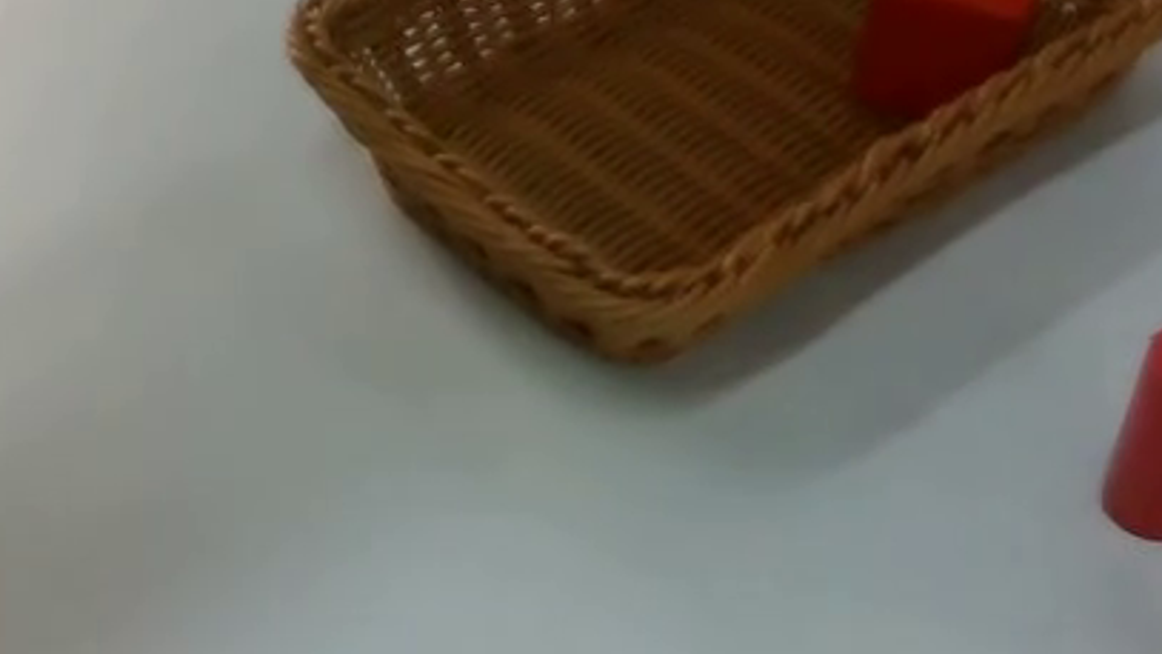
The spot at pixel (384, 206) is 0.0 inches above the tabletop.
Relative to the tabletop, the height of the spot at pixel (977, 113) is 2.3 inches.
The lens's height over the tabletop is 15.2 inches.
